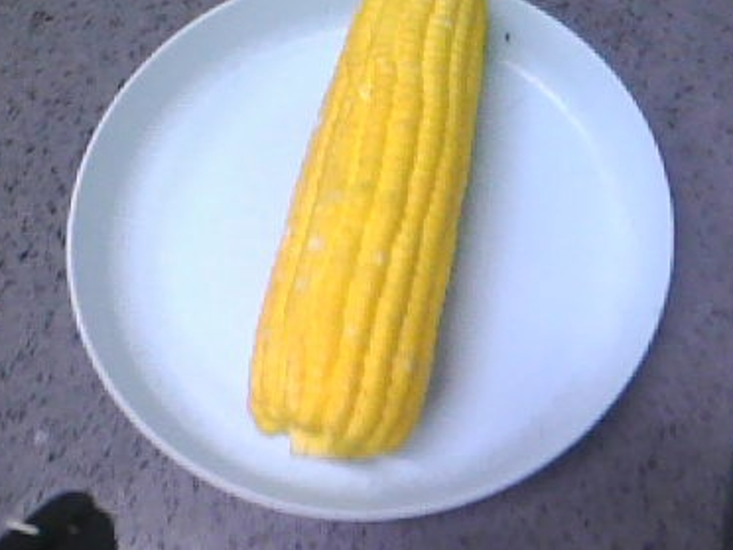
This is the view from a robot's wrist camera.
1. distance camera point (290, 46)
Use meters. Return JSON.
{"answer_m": 0.338}
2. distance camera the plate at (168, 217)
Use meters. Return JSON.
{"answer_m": 0.321}
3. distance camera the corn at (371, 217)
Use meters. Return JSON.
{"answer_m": 0.268}
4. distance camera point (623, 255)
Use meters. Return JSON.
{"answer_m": 0.302}
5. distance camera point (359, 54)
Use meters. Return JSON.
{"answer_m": 0.290}
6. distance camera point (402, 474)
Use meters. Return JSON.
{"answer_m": 0.285}
